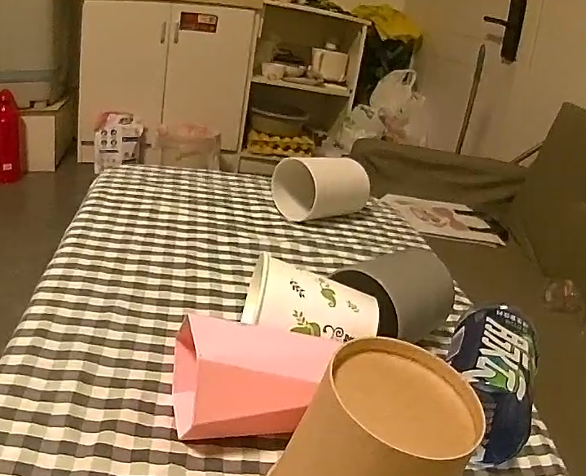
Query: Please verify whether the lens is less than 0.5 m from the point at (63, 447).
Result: Yes.
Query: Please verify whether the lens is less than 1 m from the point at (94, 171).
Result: No.
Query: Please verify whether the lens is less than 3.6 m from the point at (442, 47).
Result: Yes.
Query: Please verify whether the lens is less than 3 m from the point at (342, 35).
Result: Yes.
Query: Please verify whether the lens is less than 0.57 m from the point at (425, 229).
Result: No.
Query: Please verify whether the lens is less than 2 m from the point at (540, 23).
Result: Yes.
